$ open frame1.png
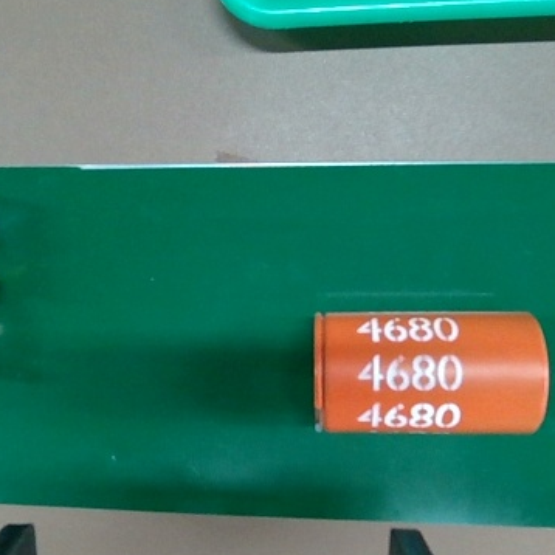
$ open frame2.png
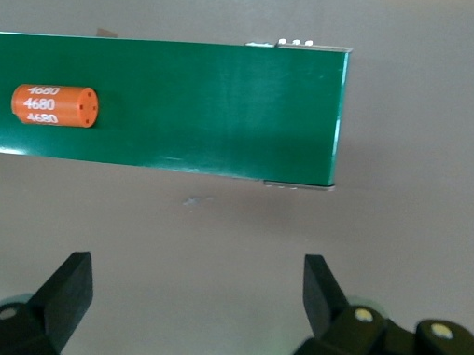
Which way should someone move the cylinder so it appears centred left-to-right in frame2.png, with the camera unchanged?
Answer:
right
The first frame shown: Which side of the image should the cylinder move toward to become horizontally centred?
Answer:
left
